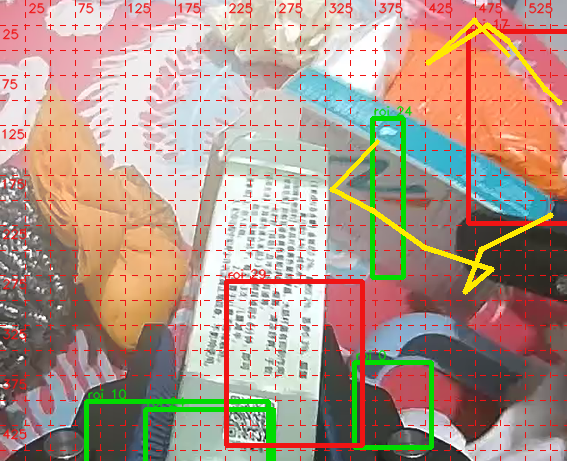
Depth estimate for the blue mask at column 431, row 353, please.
Close to 16.3 cm.

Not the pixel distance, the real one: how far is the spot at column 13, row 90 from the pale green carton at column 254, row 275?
16.8 cm

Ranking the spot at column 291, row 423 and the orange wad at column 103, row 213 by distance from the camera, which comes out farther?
The more distant is the orange wad at column 103, row 213.

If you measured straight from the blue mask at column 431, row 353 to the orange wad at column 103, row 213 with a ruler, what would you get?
About 10.6 cm apart.

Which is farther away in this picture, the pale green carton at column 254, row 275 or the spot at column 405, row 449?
It's the pale green carton at column 254, row 275.

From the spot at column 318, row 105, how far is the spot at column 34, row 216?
approx 8.7 cm

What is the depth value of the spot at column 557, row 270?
12.2 cm from the camera.

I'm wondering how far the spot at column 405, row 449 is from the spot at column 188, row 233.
Straight line: 12.0 cm.

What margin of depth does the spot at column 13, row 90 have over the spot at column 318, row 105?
Around 5.3 cm deeper.

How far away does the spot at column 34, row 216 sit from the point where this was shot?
Its depth is about 13.1 cm.

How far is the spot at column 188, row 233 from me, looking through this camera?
It's 18.3 cm away.

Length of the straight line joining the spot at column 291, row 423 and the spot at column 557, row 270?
Just about 7.6 cm.

